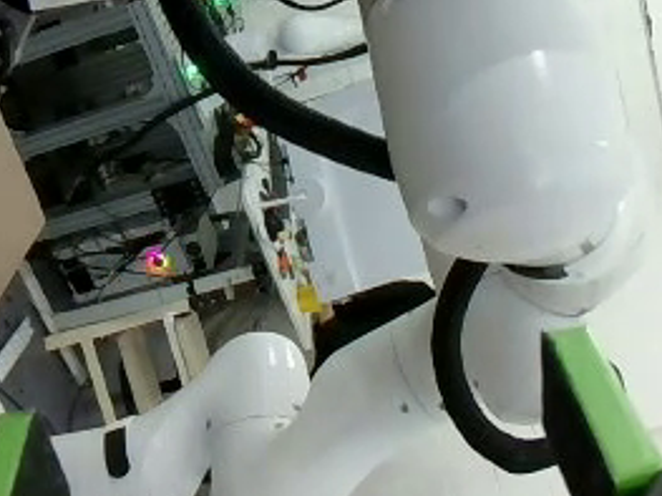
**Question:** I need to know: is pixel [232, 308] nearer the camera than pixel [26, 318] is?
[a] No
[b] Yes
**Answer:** [a] No

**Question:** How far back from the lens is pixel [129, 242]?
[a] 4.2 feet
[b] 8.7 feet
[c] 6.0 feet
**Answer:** [b] 8.7 feet

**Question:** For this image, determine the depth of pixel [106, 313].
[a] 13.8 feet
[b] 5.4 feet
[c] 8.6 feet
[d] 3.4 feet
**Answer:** [c] 8.6 feet

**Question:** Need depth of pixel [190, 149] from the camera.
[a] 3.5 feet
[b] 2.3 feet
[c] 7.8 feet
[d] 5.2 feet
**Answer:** [c] 7.8 feet

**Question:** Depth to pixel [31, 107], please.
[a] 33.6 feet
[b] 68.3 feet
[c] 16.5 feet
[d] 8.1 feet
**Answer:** [d] 8.1 feet

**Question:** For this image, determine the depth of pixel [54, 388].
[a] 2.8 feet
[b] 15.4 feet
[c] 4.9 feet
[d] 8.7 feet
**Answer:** [d] 8.7 feet

